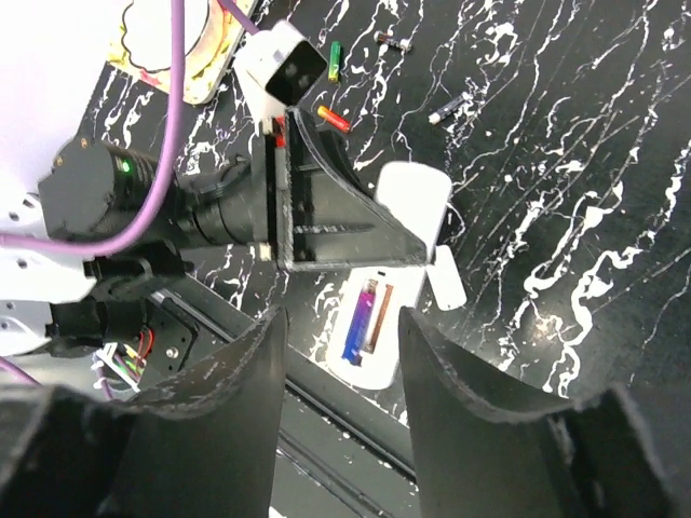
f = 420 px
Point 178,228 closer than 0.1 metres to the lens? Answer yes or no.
No.
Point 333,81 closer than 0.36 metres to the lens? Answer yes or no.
No.
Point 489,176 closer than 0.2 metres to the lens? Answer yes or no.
No.
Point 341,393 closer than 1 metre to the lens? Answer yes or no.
Yes.
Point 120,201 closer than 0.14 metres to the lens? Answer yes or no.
No.
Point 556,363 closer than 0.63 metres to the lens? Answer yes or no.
Yes.
